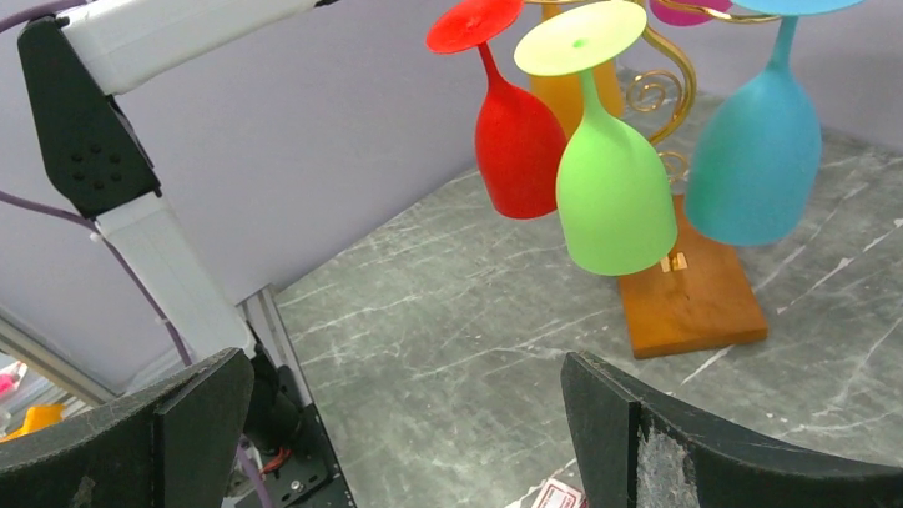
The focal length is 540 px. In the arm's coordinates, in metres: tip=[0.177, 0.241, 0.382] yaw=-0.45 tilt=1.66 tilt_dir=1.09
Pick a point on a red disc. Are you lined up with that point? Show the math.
Red disc: at (469, 34)
Going straight down, the gripper lands: below the picture
Error right in the picture ≈ 0.025 m
Error up in the picture ≈ 0.303 m
Picture right, in the arm's axes = (cos(yaw), sin(yaw)) = (cos(-0.45), sin(-0.45)) = (0.900, -0.435)
Picture up, in the arm's axes = (-sin(yaw), cos(yaw)) = (0.435, 0.900)
Move = error right × picture right + error up × picture up = 0.025 × (0.900, -0.435) + 0.303 × (0.435, 0.900) = (0.154, 0.262) m
Goal = tip + move = (0.177, 0.241) + (0.154, 0.262) = (0.331, 0.503) m
Length of the move = √(0.154² + 0.262²) = 0.304 m
Lined up (within 0.02 m)? 0.304 ≥ 0.02, so no
